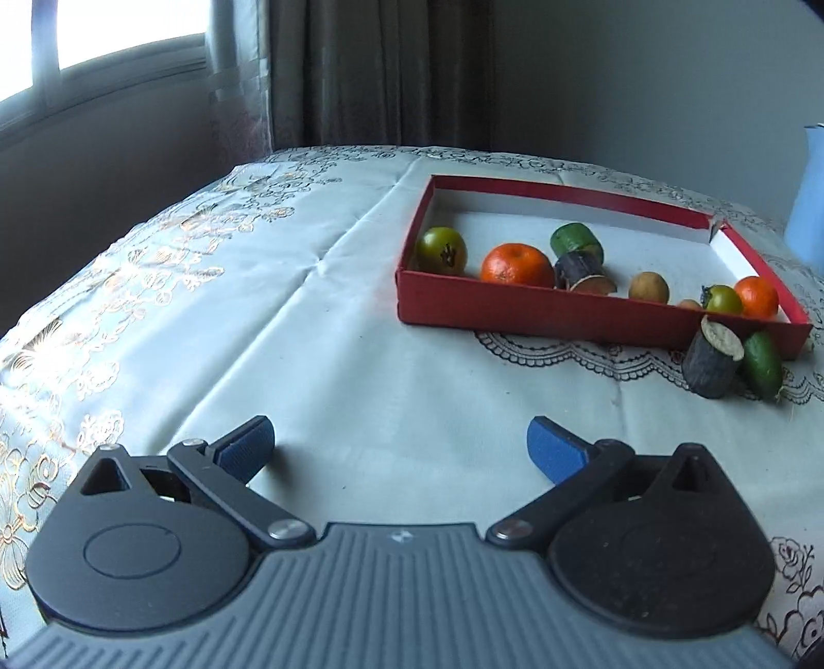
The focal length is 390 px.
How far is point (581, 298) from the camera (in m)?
0.19
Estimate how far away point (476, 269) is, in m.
0.27
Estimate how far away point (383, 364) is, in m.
0.20
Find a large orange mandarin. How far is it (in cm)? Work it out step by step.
Position in the image: (516, 264)
Edges: (482, 261), (552, 266)
Apparent size = √((552 − 482)² + (266 − 261)²) = 70 px
Real size ≈ 4.1 cm
Depth = focal length × real size ÷ apparent size = 390 × 4.1 ÷ 70 = 22.8 cm
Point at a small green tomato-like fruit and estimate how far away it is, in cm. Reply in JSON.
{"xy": [724, 299], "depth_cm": 19.2}
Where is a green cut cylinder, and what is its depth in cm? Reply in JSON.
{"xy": [577, 242], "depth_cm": 24.5}
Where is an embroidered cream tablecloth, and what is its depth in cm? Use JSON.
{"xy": [309, 319], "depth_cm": 22.7}
